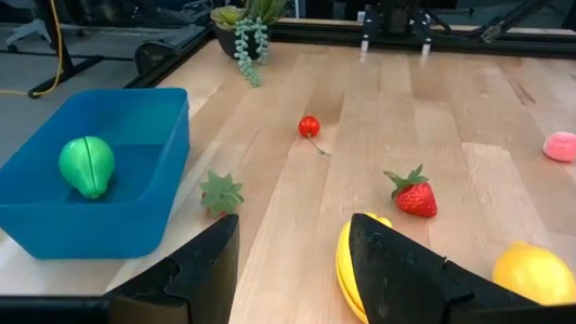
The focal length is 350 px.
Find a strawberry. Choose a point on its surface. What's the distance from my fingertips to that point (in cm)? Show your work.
Where the fingertips would meet: at (297, 230), depth ≈ 11.0 cm
Strawberry: at (411, 194), depth ≈ 30.0 cm
Forward = object depth - fingertip depth = 30.0 - 11.0 = 19.0 cm
Right of the fingertips ≈ 11.6 cm
Down from the fingertips ≈ 0.3 cm
Distance = √(forward² + right² + down²) = √(19.0² + 11.6² + 0.3²) = 22.3 cm
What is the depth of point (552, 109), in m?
0.450
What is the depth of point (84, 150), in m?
0.321
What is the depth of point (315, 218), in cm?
30.9
